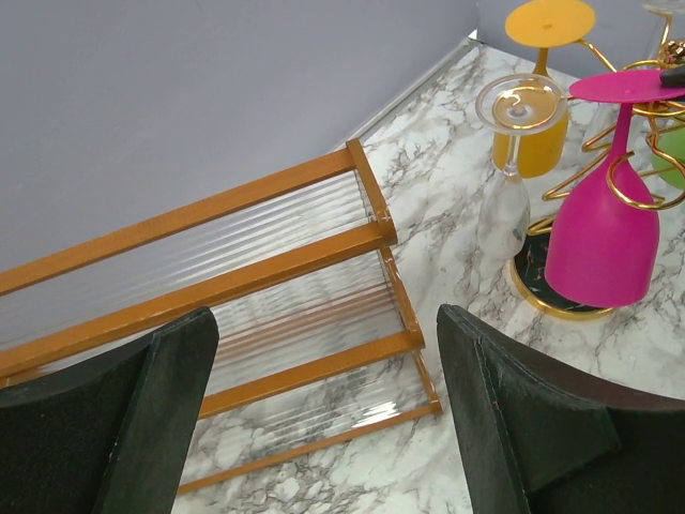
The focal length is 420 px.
Need to know the nearer one: point [272, 308] or point [169, 76].
Point [169, 76].
Need to know the nearer one: point [187, 347] or point [654, 71].
Point [187, 347].
Need to know the nearer one: point [49, 222] or point [580, 130].
Point [49, 222].
Can you estimate how far point [169, 76] is from point [49, 222]?
Approximately 23.9 centimetres.
How much distance lies between point [272, 308] and point [187, 347], point to point?
Approximately 51.5 centimetres.
How far is point [356, 436] from me, looking through this camera?
Approximately 52.1 centimetres.
